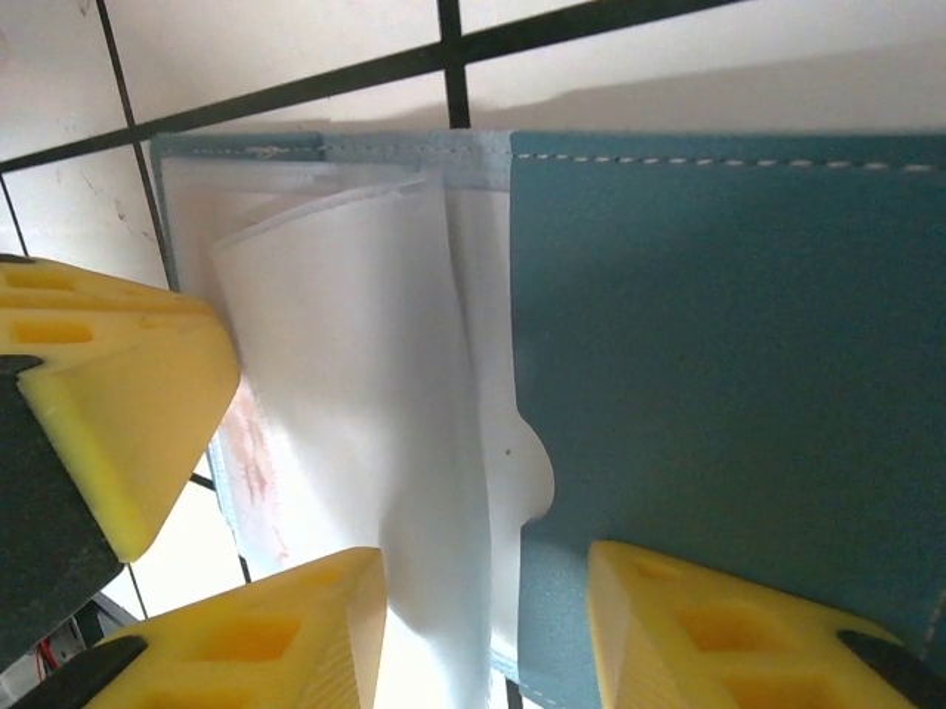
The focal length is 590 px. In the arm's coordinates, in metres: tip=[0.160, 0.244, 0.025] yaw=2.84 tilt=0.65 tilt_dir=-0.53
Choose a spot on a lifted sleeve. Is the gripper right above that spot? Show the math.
Lifted sleeve: at (356, 384)
Spot straight below the gripper: (526, 538)
Offset right in the image ≈ -0.030 m
Offset up in the image ≈ 0.025 m
Image right, in the arm's axes = (cos(yaw), sin(yaw)) = (cos(2.84), sin(2.84)) = (-0.955, 0.297)
Image up, in the arm's axes = (-sin(yaw), cos(yaw)) = (-0.297, -0.955)
Move = offset right * image right + offset up * image up = -0.030 * (-0.955, 0.297) + 0.025 * (-0.297, -0.955) = (0.021, -0.033) m
New position = tip + move = (0.160, 0.244) + (0.021, -0.033) = (0.181, 0.211) m
Length of the move = sqrt(0.021^2 + (-0.033)^2) = 0.039 m
Lined up (within 0.02 m)? 0.039 >= 0.02, so no
